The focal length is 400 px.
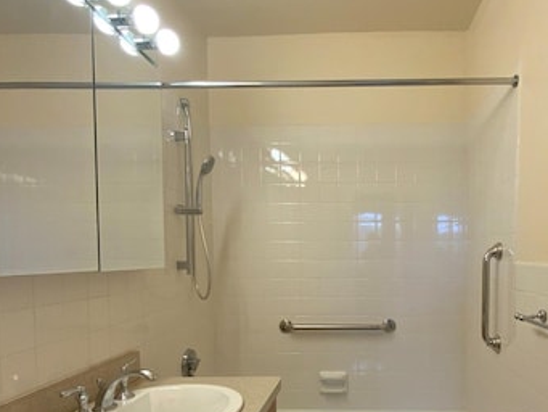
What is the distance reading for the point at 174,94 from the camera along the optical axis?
7.12 ft

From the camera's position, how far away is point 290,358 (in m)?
2.32

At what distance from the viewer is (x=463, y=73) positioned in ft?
7.61

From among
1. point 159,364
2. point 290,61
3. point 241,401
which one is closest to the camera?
point 241,401

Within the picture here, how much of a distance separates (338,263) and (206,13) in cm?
151

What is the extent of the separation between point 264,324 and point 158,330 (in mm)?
727

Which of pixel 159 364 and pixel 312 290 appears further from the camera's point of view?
pixel 312 290

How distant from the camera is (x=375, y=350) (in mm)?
2211

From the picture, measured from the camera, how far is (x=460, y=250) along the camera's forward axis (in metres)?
2.18

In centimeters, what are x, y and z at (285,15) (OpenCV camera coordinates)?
(10, -99, 240)

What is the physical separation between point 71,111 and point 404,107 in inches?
66.4

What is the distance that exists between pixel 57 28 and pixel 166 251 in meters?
0.91

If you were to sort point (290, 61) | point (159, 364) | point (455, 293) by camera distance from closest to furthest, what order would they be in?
point (159, 364) → point (455, 293) → point (290, 61)

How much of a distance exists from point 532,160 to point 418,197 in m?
0.96

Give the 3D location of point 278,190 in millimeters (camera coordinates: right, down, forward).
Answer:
(54, -68, 2471)

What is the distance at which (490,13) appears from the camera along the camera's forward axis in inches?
75.1

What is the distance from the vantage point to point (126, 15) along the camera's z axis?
5.67ft

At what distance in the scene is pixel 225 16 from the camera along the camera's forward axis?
97.4 inches

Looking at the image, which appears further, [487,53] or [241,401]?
[487,53]

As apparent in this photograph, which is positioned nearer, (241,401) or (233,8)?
(241,401)

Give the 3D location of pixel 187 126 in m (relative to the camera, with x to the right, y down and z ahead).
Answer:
(-0.39, -0.36, 2.21)

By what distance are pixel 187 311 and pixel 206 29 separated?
1.61 m

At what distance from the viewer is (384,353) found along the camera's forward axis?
2.19m
